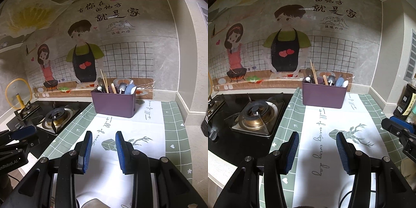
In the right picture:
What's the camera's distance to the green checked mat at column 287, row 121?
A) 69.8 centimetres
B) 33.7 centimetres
B
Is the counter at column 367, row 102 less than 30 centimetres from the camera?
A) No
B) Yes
A
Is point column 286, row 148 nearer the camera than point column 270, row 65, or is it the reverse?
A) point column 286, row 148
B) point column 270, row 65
A
